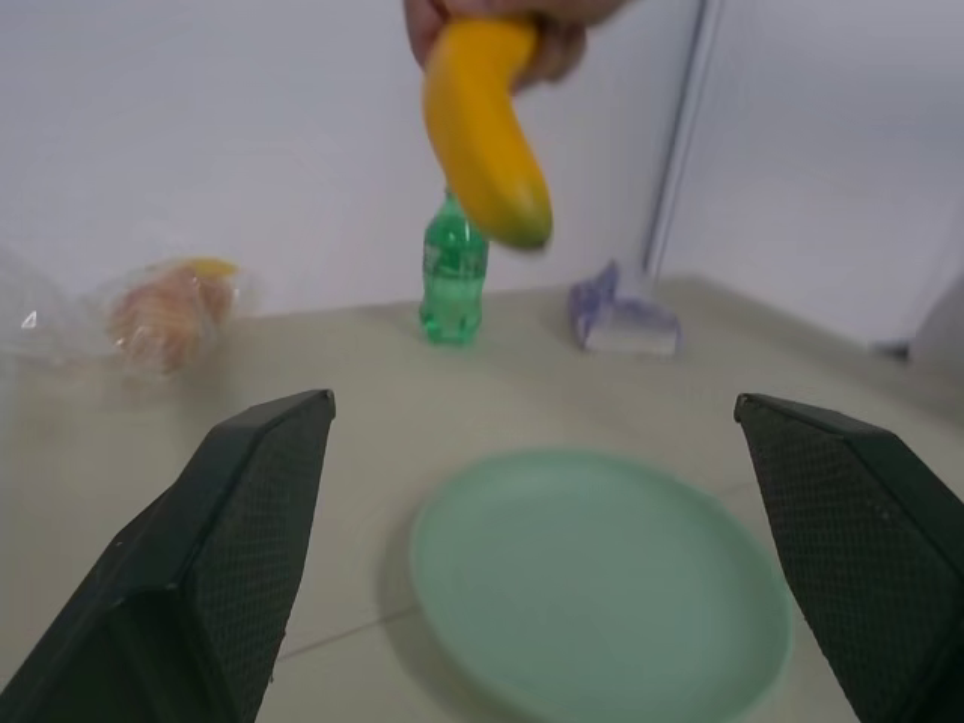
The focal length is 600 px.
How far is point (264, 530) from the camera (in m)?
0.073
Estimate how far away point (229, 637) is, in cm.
6.4
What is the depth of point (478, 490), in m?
0.370
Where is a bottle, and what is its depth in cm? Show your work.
Location: (451, 271)
Opposite edges: (423, 267), (485, 271)
Span in pixels = sqrt((485 - 423)^2 + (271 - 267)^2) = 62 px
Physical span: about 6.0 cm
Distance = focal length * physical span / span in pixels = 600 * 6.0 / 62 = 58.1 cm
